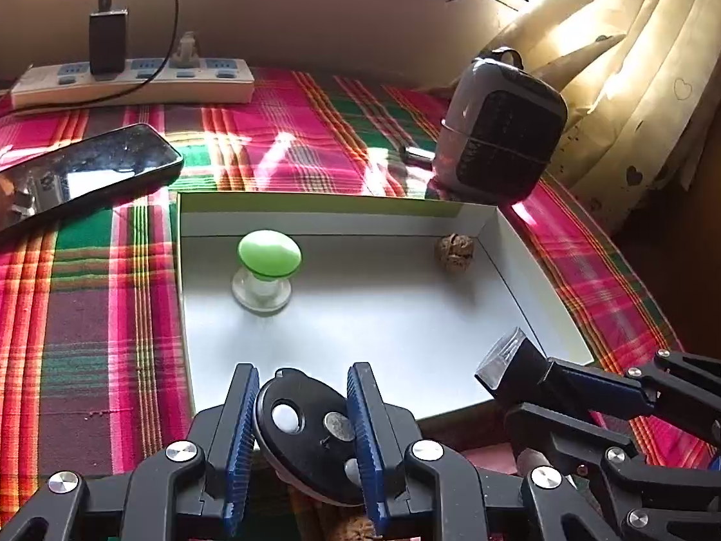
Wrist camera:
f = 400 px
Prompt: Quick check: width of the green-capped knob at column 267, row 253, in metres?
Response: My estimate is 0.033 metres.

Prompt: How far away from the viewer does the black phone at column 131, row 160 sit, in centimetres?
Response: Roughly 26.4 centimetres.

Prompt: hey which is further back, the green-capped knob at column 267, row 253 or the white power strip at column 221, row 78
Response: The farther one is the white power strip.

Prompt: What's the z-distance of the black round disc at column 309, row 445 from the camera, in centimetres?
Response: Close to 10.3 centimetres.

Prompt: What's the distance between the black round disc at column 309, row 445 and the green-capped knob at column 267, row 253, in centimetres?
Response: I'd say 11.8 centimetres.

